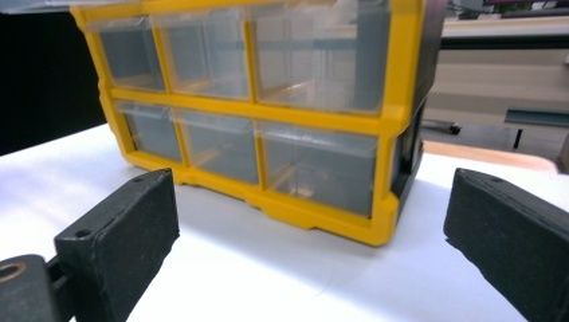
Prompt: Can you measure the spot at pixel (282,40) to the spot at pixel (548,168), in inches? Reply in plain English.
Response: Straight-line distance, the spot at pixel (282,40) to the spot at pixel (548,168): 16.9 in.

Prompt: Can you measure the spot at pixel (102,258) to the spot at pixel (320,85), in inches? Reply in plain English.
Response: Straight-line distance, the spot at pixel (102,258) to the spot at pixel (320,85): 7.8 in.

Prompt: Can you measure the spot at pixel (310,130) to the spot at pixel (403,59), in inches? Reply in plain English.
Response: Straight-line distance, the spot at pixel (310,130) to the spot at pixel (403,59): 3.5 in.

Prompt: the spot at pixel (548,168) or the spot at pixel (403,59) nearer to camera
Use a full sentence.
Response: Out of the spot at pixel (548,168) and the spot at pixel (403,59), closest to the camera is the spot at pixel (403,59).

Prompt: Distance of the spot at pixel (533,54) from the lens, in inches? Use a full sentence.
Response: From the viewpoint of this photo, the spot at pixel (533,54) is 44.6 in away.

